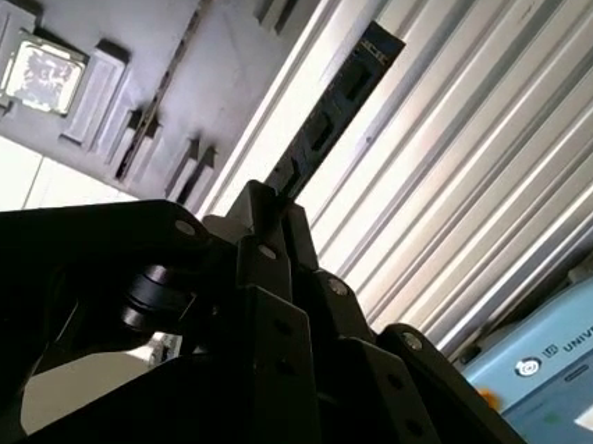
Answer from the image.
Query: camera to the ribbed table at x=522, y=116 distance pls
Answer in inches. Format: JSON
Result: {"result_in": 13.0}
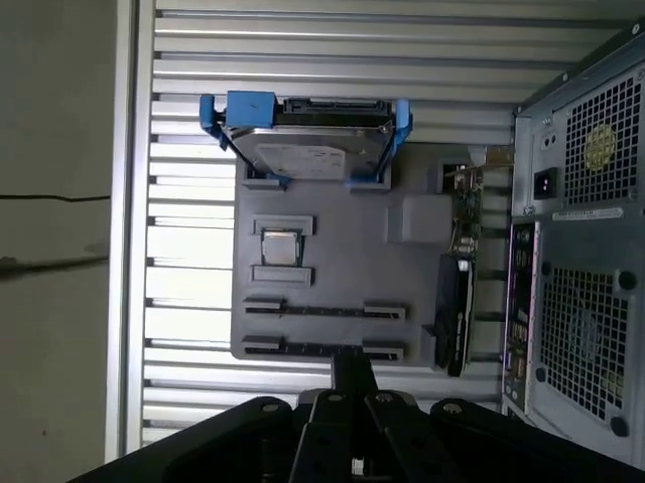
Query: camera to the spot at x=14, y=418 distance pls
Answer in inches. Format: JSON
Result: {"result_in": 47.6}
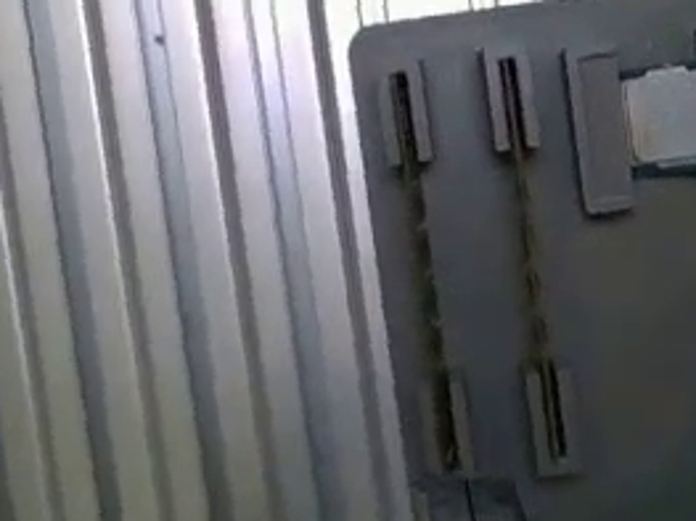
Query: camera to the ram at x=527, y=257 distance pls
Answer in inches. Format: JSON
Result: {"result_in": 14.3}
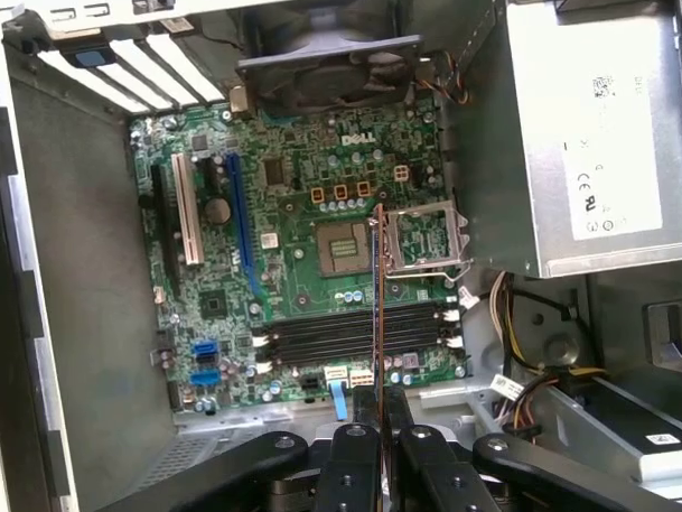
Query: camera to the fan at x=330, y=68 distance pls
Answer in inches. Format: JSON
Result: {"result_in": 9.3}
